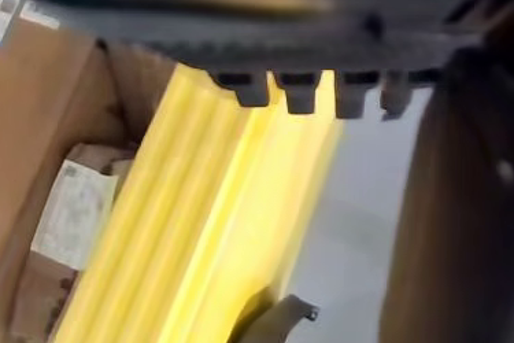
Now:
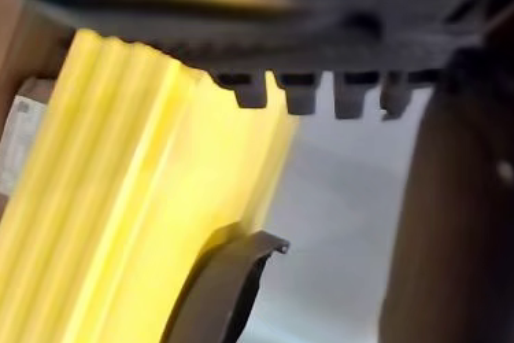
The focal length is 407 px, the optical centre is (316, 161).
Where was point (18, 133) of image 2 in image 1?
[63, 197]
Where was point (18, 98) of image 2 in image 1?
[66, 162]
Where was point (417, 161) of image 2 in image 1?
on the gripper
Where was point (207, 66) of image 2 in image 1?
on the gripper
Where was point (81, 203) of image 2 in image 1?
[153, 288]
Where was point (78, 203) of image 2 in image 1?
[150, 288]
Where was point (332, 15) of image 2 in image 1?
on the gripper
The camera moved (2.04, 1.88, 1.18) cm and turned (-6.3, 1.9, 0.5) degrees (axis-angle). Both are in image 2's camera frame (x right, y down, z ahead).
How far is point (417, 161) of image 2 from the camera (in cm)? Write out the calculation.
In image 1: it moves with the camera, so can't triangulate
Depth by eye ≈ 6.0 cm
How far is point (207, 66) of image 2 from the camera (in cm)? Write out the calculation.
In image 1: it moves with the camera, so can't triangulate
Depth by eye ≈ 7.8 cm
